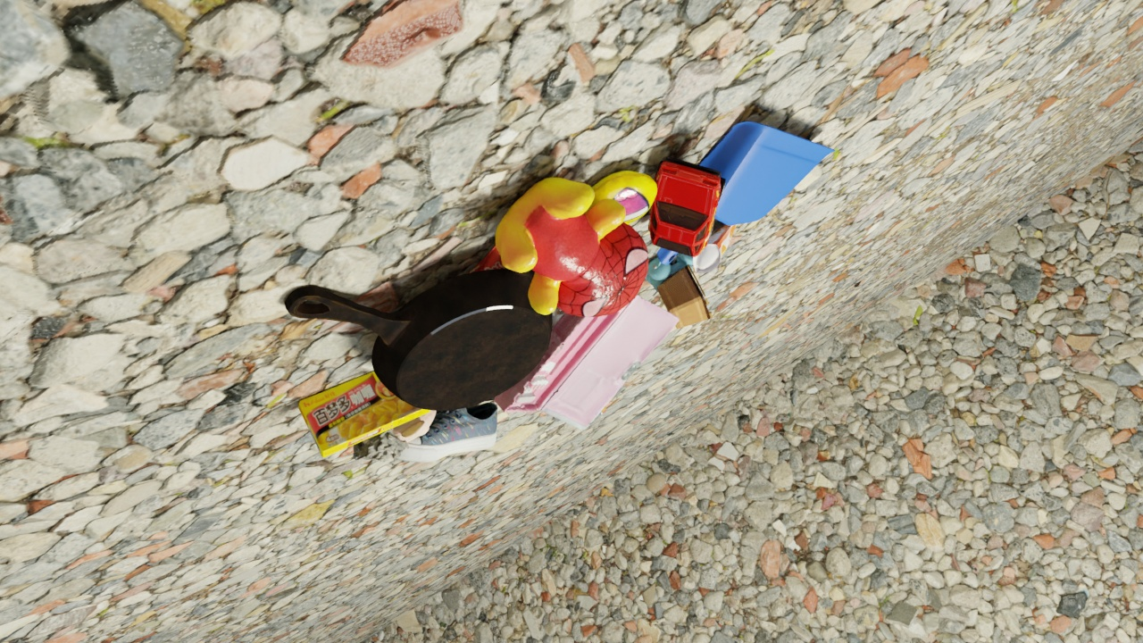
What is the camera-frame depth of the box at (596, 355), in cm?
113.4
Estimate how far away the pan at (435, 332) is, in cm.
93.1
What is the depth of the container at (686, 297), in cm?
128.0
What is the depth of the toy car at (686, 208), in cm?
102.1
